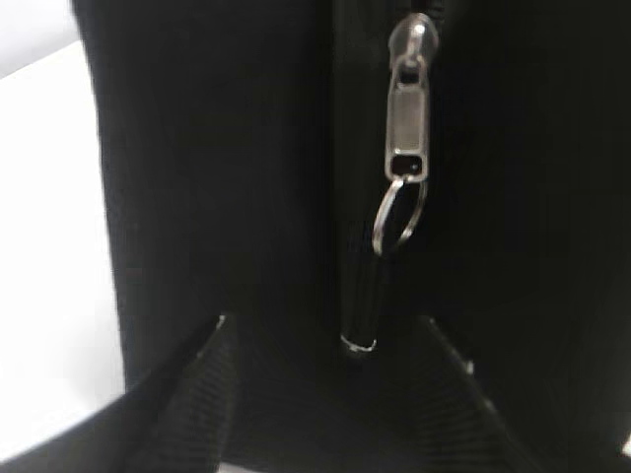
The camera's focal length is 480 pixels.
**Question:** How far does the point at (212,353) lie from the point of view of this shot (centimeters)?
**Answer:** It's roughly 9.7 cm from the lens.

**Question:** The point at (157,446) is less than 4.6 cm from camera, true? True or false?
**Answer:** false

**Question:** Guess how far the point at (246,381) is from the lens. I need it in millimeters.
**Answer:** Approximately 153 mm.

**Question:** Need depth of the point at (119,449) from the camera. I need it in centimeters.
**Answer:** Roughly 6.6 cm from the viewpoint.

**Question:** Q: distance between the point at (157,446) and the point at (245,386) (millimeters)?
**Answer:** Straight line: 87 mm.

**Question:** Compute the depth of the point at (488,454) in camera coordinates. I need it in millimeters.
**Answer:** 72 mm, roughly.

